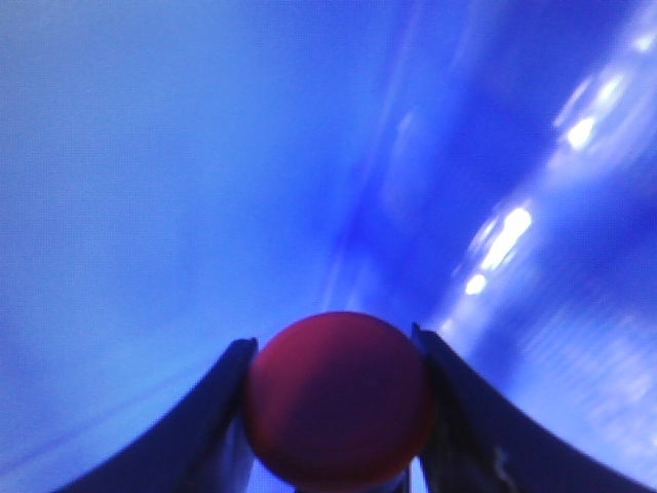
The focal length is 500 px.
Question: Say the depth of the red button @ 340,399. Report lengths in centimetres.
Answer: 9.4 cm

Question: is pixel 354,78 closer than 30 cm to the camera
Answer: yep

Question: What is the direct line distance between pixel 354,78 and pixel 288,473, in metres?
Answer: 0.087 m

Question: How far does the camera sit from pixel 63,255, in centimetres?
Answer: 10.5 cm

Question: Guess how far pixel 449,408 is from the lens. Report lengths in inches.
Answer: 3.4 in

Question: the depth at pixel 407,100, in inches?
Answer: 5.3 in

